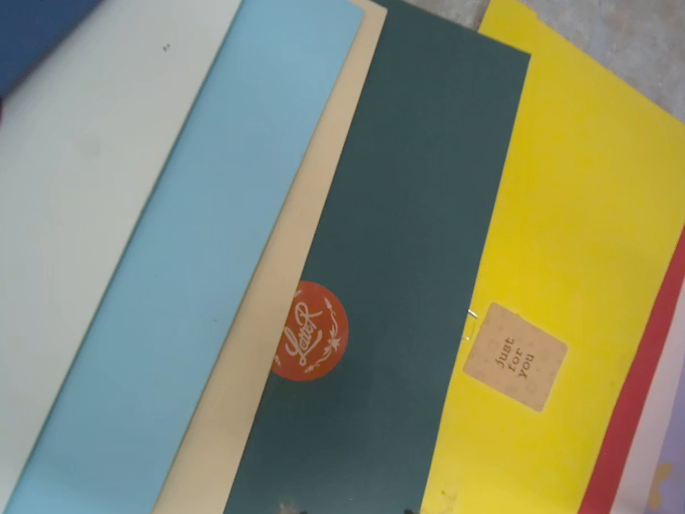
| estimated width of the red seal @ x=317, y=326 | 0.8 inches. |
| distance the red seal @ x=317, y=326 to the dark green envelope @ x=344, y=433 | 1.4 inches. |
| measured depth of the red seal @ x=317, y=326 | 5.1 inches. |
